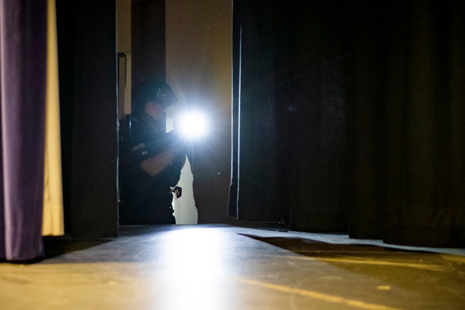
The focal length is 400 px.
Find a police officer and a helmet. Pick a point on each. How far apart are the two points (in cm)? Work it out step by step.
Police officer: pixel (150, 159), depth ≈ 273.0 cm
Helmet: pixel (153, 93), depth ≈ 278.8 cm
Gap across the image ≈ 45.0 cm
Depth gap = 278.8 - 273.0 = 5.8 cm
Distance = sqrt(gap across the image^2 + depth gap^2) = sqrt(45.0^2 + 5.8^2) = 45.4 cm
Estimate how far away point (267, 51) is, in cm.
235.0
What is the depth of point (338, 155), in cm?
224.1
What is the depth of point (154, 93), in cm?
278.7
